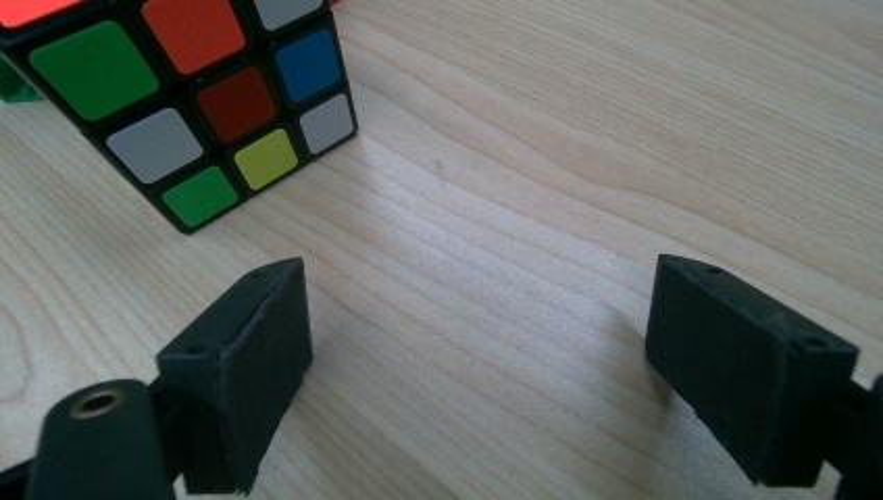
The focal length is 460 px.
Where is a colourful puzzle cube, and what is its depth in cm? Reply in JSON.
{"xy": [190, 94], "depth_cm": 9.7}
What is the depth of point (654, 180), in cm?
12.7
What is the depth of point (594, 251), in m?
0.116
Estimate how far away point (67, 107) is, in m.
0.084
